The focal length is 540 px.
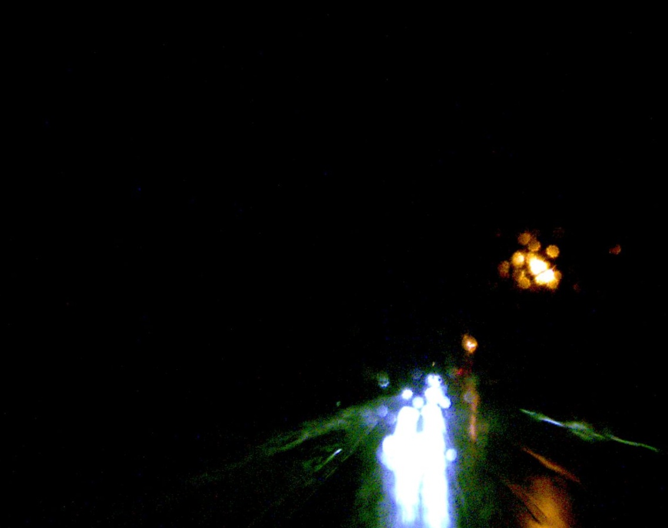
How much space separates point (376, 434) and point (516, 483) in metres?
9.10

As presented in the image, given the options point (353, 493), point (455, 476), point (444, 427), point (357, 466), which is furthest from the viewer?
point (444, 427)

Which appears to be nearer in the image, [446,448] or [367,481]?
[367,481]

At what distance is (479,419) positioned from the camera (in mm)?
20071

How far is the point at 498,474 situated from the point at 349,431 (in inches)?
381

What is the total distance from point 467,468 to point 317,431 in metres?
9.26

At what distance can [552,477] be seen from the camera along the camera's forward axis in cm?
807

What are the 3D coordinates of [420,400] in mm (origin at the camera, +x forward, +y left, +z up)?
(31830, -5137, -8154)

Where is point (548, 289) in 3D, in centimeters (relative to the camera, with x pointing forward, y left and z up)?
(2942, -1197, -118)

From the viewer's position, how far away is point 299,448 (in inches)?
544

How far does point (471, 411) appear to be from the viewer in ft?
81.3

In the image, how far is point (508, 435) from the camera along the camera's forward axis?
14.4 metres

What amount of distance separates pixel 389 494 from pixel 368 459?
3.93 m

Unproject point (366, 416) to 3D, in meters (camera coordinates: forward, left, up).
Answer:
(23.15, -1.34, -6.65)

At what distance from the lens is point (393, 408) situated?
2966cm

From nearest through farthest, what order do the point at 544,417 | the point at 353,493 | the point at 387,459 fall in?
the point at 353,493, the point at 387,459, the point at 544,417

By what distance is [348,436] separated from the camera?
16.2 meters

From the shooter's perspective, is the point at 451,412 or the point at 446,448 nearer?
the point at 446,448

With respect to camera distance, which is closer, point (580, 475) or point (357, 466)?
point (580, 475)

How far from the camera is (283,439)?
15379mm

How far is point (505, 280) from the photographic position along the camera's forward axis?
39426 mm

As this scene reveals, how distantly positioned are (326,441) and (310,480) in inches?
270

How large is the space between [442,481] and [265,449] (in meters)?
5.95
